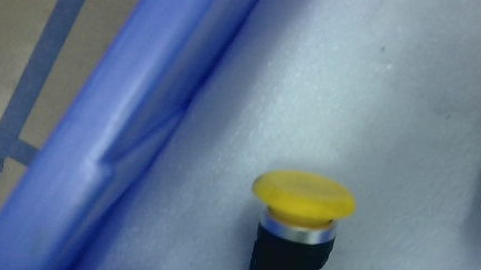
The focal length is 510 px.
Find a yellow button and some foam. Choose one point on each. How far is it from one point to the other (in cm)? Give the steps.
Yellow button: at (306, 200), depth ≈ 17.3 cm
Foam: at (375, 71), depth ≈ 20.2 cm
Gap in the image plane ≈ 5.8 cm
Depth gap = 20.2 − 17.3 = 2.9 cm
Total distance = √(gap in the image plane² + depth gap²) = √(5.8² + 2.9²) = 6.5 cm
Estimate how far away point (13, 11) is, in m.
0.220
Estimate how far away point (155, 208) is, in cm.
20.6
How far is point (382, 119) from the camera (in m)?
0.206
